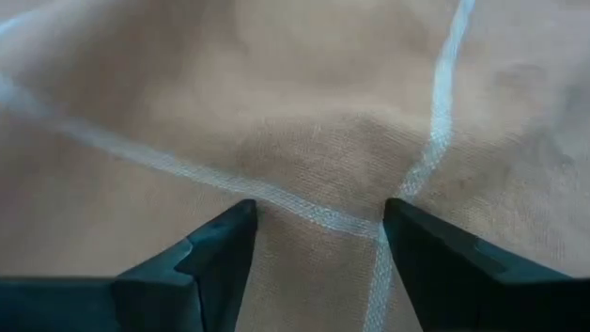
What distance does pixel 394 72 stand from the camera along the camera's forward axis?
0.389 ft

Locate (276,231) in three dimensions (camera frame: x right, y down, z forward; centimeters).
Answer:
(-0.6, 2.3, 10.5)

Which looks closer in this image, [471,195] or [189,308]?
[189,308]

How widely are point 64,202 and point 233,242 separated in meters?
0.073

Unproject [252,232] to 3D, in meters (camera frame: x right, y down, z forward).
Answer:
(-0.014, 0.021, 0.097)

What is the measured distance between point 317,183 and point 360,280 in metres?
0.035

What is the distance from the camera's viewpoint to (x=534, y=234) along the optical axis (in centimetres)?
10.3

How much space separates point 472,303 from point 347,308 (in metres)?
0.046

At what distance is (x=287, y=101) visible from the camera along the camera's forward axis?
114mm

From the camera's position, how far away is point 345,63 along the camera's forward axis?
0.120 meters

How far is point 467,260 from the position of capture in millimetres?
65

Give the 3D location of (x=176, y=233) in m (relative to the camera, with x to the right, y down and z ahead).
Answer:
(-0.041, 0.023, 0.105)

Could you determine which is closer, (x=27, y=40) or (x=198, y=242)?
(x=198, y=242)

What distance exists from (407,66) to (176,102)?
9.1cm

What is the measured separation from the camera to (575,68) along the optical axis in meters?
0.117

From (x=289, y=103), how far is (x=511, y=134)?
0.267 feet

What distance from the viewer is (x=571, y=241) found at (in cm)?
10.3

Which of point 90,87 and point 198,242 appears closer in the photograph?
point 198,242

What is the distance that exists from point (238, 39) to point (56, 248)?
10.0 cm

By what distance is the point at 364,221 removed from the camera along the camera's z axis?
104 mm

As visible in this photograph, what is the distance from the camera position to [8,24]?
4.63 inches
